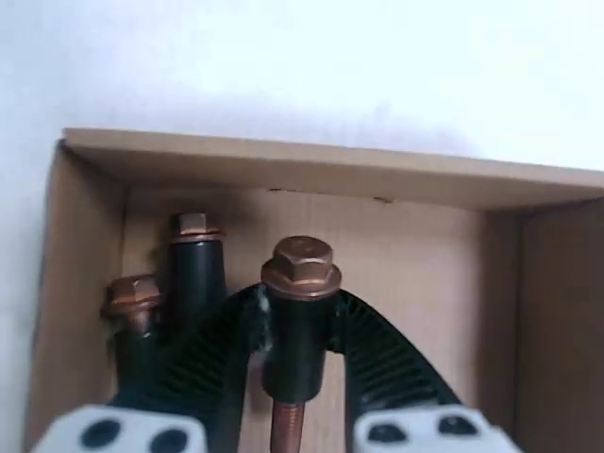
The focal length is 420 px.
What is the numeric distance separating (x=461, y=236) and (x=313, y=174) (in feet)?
0.242

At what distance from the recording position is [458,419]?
0.259 feet

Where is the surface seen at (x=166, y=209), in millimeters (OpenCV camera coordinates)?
(-51, -6, 150)

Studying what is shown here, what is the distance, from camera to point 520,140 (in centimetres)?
17.0

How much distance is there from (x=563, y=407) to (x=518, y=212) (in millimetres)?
67

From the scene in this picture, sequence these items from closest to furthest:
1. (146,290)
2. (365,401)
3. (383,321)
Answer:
(365,401) → (383,321) → (146,290)

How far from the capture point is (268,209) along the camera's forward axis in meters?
0.155

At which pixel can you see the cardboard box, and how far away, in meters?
(282, 165), 0.112 meters

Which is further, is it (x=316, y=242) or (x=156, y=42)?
(x=156, y=42)

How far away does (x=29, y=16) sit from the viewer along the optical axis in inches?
5.89

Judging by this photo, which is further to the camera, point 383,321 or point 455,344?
point 455,344

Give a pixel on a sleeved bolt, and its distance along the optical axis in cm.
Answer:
(299, 270), 11.0 cm

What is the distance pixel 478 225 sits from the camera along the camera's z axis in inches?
6.49

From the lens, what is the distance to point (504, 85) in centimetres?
17.1

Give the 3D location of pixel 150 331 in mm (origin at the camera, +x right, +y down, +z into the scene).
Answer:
(-50, 33, 134)

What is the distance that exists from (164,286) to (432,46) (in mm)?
135

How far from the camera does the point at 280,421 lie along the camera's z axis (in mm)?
127

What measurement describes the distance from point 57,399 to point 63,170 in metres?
0.060

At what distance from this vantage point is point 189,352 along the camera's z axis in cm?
9.8
